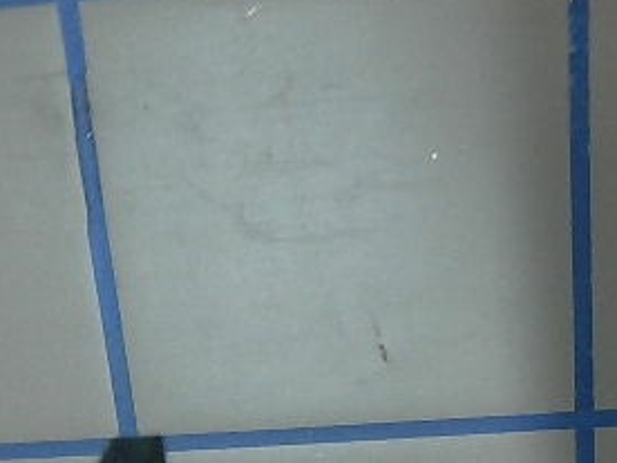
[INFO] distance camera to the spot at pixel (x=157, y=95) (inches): 20.0
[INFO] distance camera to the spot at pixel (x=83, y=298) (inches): 21.5
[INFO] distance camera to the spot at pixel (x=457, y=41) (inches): 19.0
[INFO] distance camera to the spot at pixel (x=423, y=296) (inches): 20.7
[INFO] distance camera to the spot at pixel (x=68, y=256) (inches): 21.2
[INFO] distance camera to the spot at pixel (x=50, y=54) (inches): 19.9
